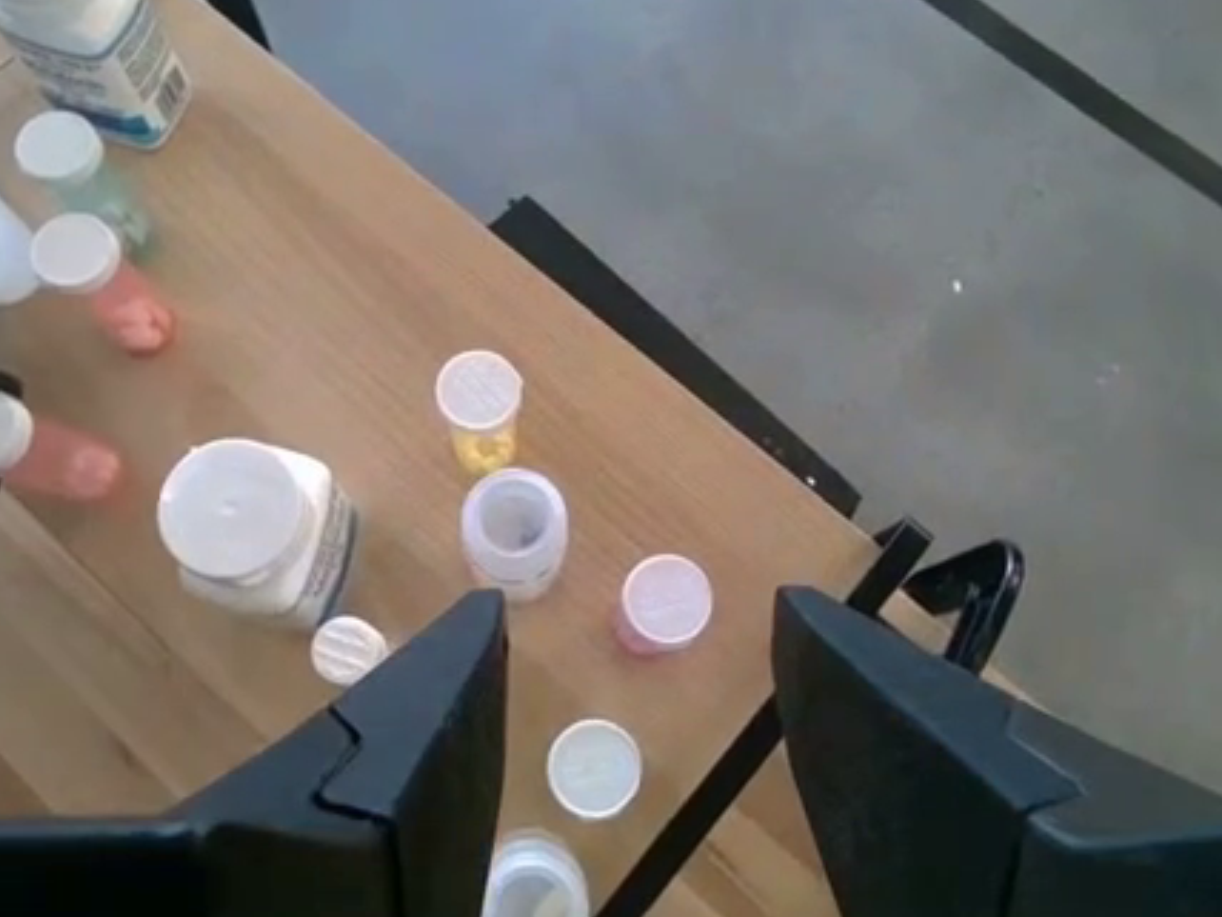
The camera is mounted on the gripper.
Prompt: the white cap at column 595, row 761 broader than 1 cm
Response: Yes

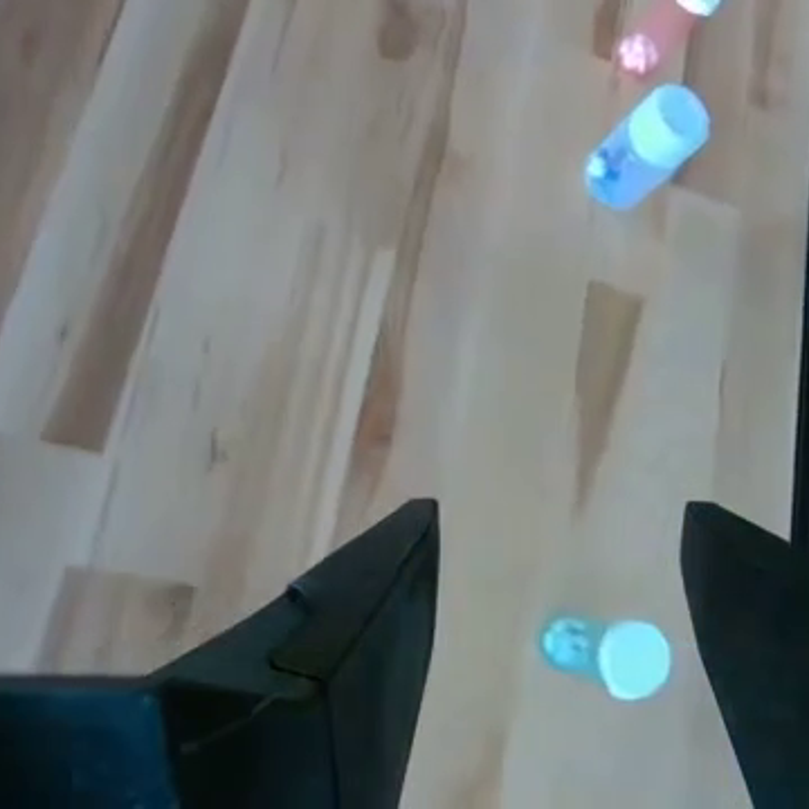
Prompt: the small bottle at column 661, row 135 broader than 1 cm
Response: Yes

